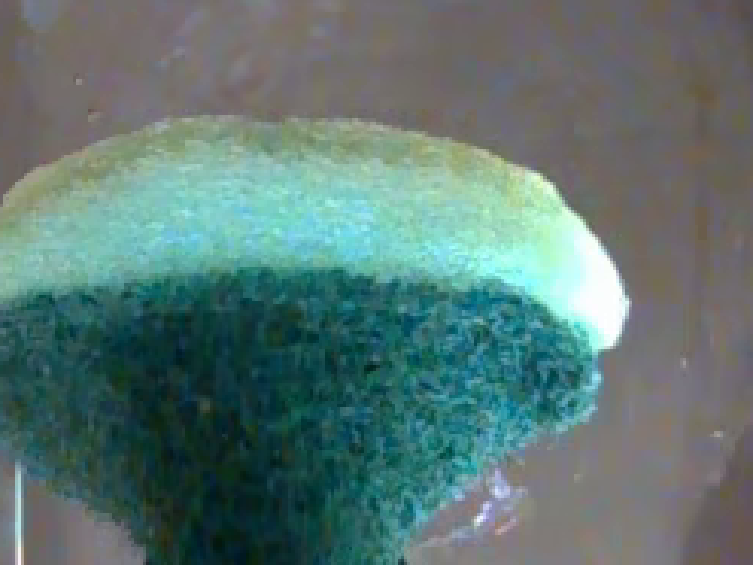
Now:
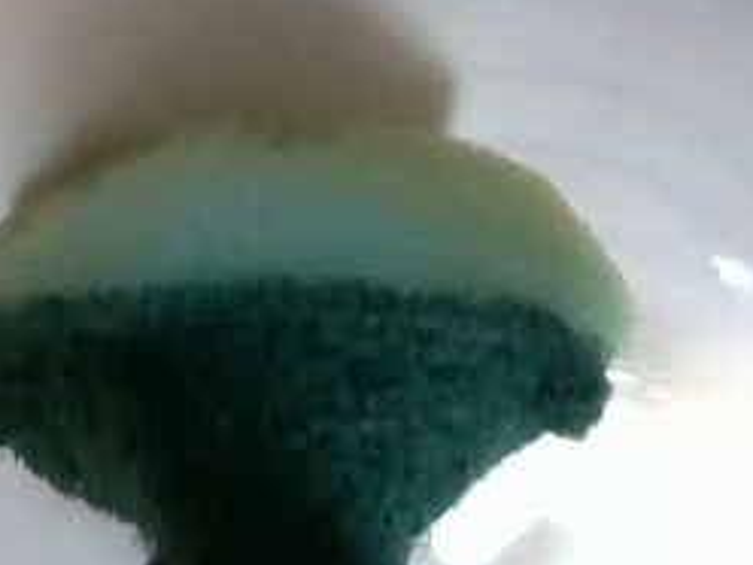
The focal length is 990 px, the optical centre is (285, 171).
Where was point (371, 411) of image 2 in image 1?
moved
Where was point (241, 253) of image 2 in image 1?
moved
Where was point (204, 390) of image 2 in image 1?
moved
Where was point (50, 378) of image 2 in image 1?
moved
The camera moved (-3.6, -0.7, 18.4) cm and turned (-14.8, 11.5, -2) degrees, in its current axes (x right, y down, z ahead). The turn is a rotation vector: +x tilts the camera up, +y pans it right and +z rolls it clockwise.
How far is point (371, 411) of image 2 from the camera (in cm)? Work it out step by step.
In image 1: it moved, so can't triangulate
Depth by eye: about 7.0 cm
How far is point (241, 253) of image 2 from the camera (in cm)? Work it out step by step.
In image 1: it moved, so can't triangulate
Depth by eye: about 7.2 cm
